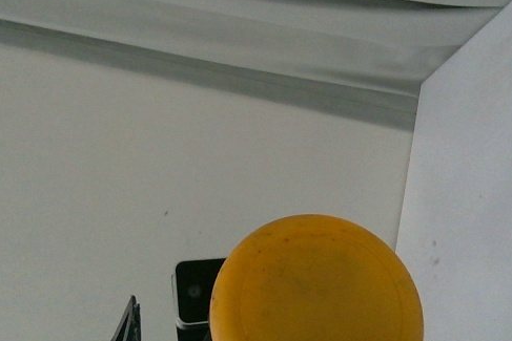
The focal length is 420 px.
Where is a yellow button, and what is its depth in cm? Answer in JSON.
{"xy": [316, 318], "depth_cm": 6.8}
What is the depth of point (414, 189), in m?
0.728
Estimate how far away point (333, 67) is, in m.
0.743
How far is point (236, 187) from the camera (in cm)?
77.1
